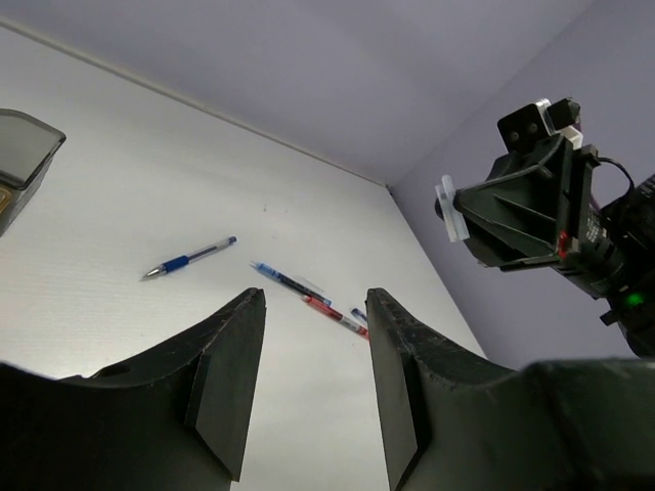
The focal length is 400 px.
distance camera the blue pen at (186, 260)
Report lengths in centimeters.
41.2 centimeters
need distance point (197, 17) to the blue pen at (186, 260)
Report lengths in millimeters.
358 millimeters
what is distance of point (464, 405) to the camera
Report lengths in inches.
1.8 inches
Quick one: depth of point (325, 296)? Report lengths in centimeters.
55.1 centimeters
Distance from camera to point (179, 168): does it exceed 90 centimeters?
no
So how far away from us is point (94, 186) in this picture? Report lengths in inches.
15.7 inches
